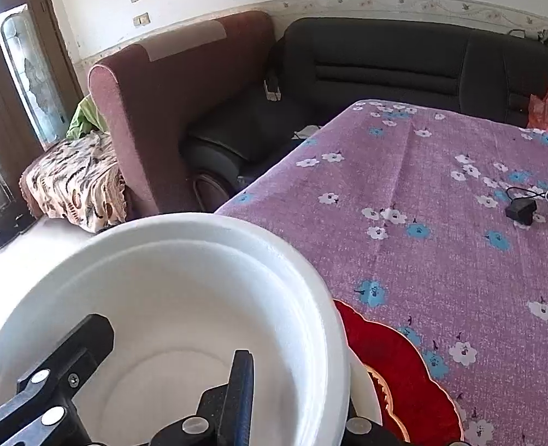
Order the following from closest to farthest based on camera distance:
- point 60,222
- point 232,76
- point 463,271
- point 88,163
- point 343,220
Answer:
1. point 463,271
2. point 343,220
3. point 232,76
4. point 88,163
5. point 60,222

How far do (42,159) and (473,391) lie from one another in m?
2.663

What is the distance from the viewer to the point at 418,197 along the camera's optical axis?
0.338m

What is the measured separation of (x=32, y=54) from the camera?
2.098 meters

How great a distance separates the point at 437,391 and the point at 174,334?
0.136 metres

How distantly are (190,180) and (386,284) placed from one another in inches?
48.46

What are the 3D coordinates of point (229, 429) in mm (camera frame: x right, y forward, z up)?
(-11, 72, -51)

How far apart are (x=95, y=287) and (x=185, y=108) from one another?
48.78 inches

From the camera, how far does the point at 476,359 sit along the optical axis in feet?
0.615

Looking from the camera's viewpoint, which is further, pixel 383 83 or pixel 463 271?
pixel 383 83

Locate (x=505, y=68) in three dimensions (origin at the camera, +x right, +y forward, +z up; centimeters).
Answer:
(86.6, 95.7, 62.6)

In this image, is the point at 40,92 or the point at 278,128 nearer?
the point at 278,128

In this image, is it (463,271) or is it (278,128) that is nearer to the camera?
(463,271)

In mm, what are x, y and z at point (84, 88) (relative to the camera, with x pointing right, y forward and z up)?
(-1751, 2639, 1333)

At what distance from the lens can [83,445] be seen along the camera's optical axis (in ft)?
0.203

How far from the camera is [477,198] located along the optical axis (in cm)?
32.6

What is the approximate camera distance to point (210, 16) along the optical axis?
173.9 cm

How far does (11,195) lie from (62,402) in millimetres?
3090

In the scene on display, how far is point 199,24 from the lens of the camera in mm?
1236

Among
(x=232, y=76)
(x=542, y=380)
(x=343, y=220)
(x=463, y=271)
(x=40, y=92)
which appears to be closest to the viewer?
(x=542, y=380)

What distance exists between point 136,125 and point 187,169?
32.0 cm

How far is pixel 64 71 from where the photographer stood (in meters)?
2.424

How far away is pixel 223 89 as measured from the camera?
4.542ft
